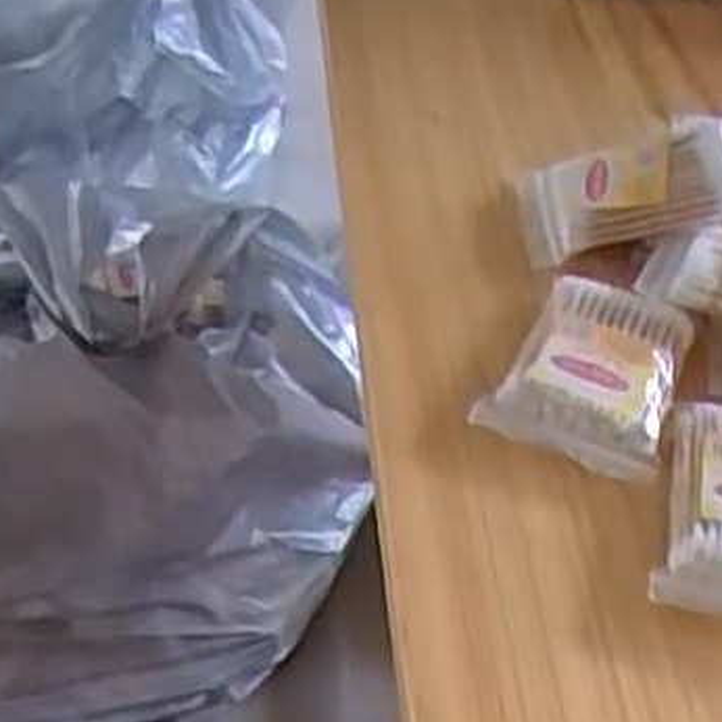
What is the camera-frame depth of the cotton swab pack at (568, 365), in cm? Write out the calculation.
Edges: (475, 402), (656, 469)
Actual size across the line of sight ≈ 6.9 cm
Size in the image = √((656 − 475)² + (469 − 402)²) = 193 px
Focal length ≈ 1320 px
Distance = focal length × actual size ÷ size in the image = 1320 × 6.9 ÷ 193 = 47.2 cm
